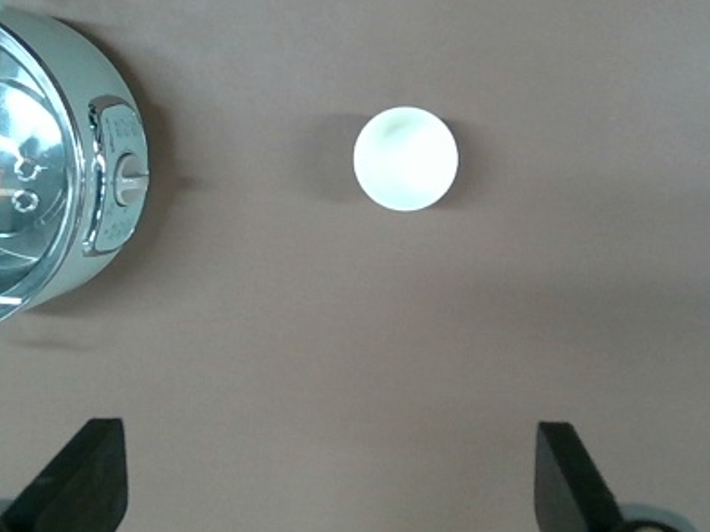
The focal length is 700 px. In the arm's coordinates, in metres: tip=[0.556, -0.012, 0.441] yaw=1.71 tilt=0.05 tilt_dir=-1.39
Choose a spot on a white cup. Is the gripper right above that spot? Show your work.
White cup: at (407, 157)
Spot straight below the gripper: (389, 221)
Error right in the picture ≈ 0.016 m
Error up in the picture ≈ 0.057 m
Picture right, in the arm's axes = (cos(yaw), sin(yaw)) = (cos(1.71), sin(1.71)) = (-0.139, 0.990)
Picture up, in the arm's axes = (-sin(yaw), cos(yaw)) = (-0.990, -0.139)
Move = error right × picture right + error up × picture up = 0.016 × (-0.139, 0.990) + 0.057 × (-0.990, -0.139) = (-0.059, 0.008) m
Goal = tip + move = (0.556, -0.012) + (-0.059, 0.008) = (0.497, -0.004) m
Distance to move = √((-0.059)² + 0.008²) = 0.060 m
Lined up (within 0.02 m)? 0.060 ≥ 0.02, so no
